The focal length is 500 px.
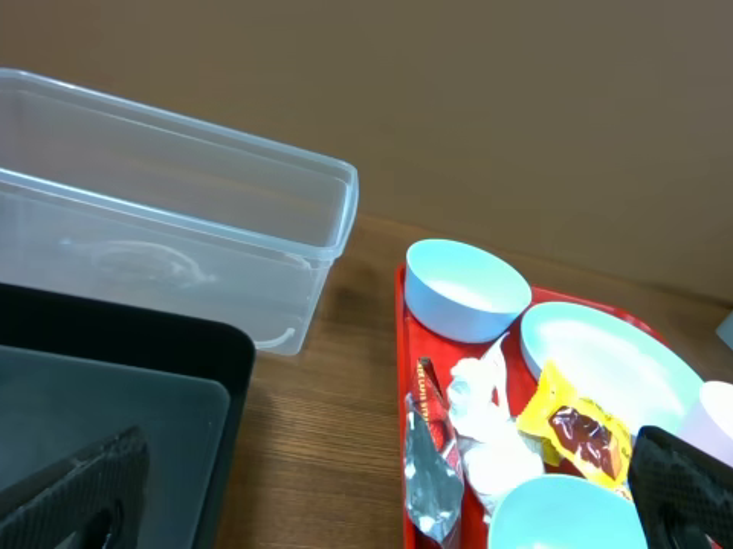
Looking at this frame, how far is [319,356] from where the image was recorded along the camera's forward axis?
37.6 centimetres

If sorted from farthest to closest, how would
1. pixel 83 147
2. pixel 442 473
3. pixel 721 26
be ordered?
pixel 721 26, pixel 83 147, pixel 442 473

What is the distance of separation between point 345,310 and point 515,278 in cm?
16.4

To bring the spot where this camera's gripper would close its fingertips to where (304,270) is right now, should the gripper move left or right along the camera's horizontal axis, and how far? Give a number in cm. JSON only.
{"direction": "left", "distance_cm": 4.3}

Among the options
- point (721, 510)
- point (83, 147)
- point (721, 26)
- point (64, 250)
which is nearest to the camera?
point (721, 510)

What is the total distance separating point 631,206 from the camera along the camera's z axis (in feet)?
2.019

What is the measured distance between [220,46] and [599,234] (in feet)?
1.662

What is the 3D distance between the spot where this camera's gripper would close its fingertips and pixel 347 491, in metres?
0.210

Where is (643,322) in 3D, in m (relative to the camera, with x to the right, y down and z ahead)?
(0.311, 0.054, 0.537)

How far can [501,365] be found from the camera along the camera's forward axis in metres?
0.391

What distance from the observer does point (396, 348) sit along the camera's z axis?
0.408 metres

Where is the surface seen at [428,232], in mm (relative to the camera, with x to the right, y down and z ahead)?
(78, -53, 621)

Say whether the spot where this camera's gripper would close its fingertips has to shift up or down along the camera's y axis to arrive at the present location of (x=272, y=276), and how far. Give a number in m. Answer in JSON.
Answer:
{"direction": "up", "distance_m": 0.033}

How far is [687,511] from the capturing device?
0.244 ft

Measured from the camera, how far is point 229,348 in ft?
1.029

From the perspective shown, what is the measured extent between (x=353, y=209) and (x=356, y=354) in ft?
0.367

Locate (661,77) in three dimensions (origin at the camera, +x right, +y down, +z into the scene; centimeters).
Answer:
(33.2, -22.2, 53.5)

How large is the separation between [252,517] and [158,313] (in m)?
0.132

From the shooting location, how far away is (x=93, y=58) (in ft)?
1.753

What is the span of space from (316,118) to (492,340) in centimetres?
31.5

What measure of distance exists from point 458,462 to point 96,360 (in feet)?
0.742

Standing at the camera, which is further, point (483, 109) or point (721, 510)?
point (483, 109)

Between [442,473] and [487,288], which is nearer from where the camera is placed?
[442,473]

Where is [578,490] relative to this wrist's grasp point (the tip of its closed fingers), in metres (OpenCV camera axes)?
(0.113, 0.086, 0.171)

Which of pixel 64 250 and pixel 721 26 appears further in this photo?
pixel 721 26

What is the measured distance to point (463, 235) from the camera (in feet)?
2.094

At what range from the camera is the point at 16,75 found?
0.426 m
